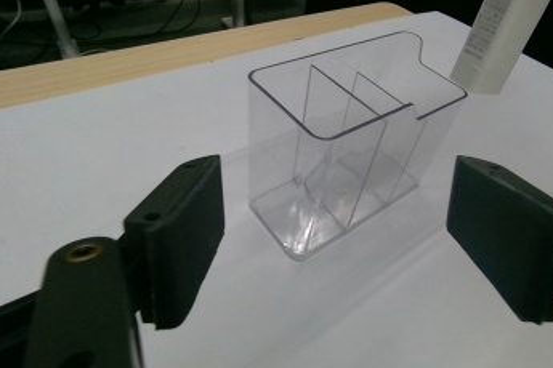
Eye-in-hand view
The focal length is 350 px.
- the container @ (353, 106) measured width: 14.2 cm
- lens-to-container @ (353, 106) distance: 19.7 cm
